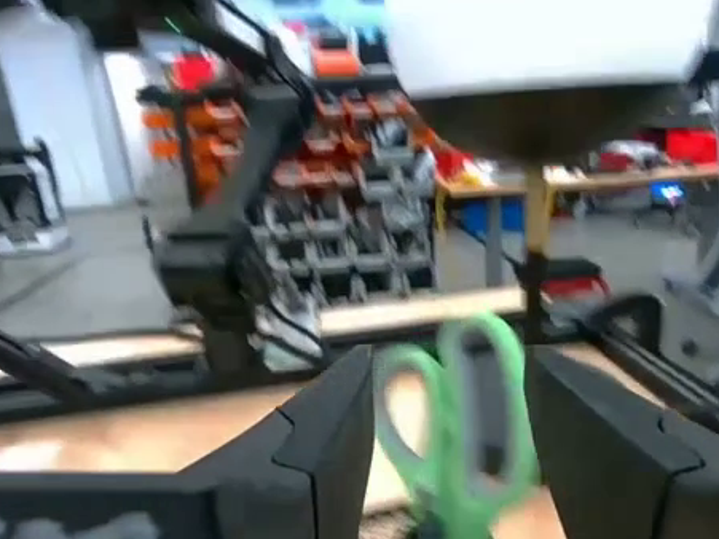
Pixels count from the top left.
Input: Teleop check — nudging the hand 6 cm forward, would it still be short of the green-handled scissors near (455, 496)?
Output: no
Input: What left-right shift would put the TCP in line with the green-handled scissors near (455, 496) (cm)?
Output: right by 1.0 cm
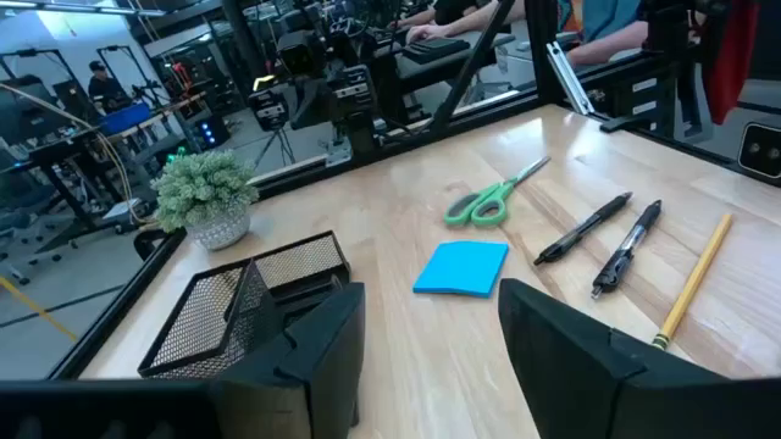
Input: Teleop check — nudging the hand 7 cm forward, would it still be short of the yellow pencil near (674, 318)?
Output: yes
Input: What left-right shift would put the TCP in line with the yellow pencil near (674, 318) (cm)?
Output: right by 17.7 cm
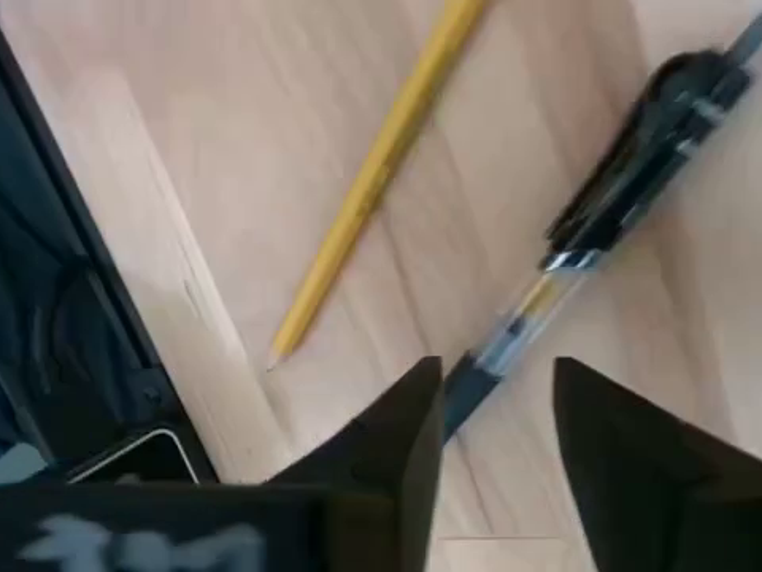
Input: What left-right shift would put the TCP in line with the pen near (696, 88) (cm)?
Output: right by 3.6 cm
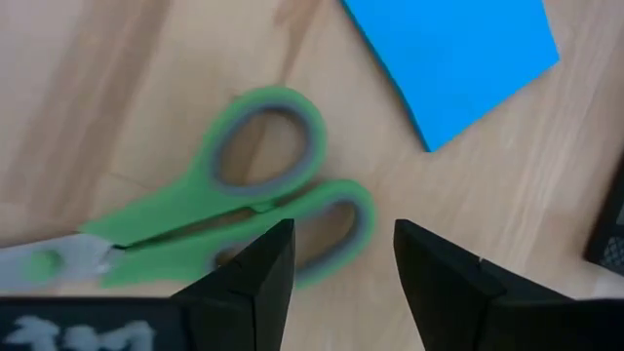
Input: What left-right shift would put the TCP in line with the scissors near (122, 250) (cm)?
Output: left by 7.6 cm
